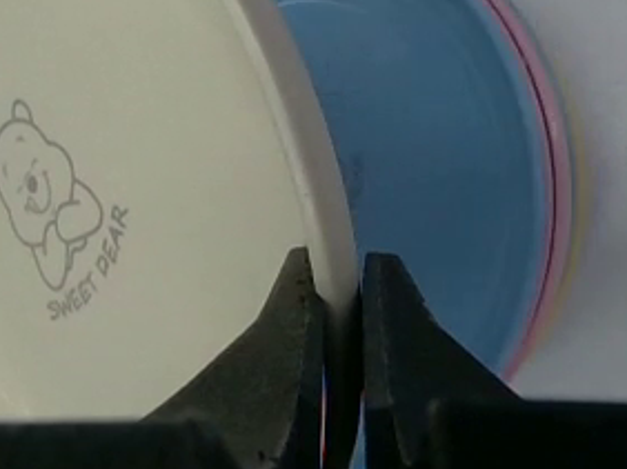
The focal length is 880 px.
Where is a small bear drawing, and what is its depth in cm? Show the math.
Location: (56, 210)
Opposite edges: (1, 128), (77, 251)
Apparent size = sqrt((77 - 1)**2 + (251 - 128)**2) = 145 px
True size ~ 3.3 cm
Distance from the camera = focal length * true size / apparent size = 880 * 3.3 / 145 = 20.0 cm
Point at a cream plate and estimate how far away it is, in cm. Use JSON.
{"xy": [41, 143], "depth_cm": 18.7}
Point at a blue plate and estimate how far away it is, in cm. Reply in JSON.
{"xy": [412, 58], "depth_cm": 28.0}
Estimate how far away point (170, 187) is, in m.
0.168
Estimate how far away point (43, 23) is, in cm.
17.8
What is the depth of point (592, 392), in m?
0.331
